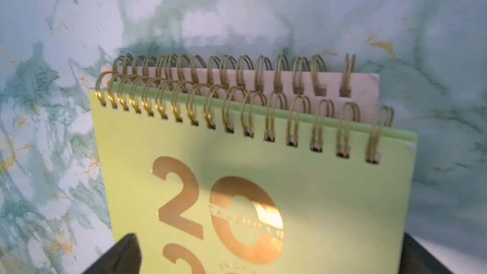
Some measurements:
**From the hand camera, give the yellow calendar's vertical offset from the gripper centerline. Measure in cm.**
1.5 centimeters up.

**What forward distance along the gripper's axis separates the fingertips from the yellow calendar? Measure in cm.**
About 1.2 centimeters.

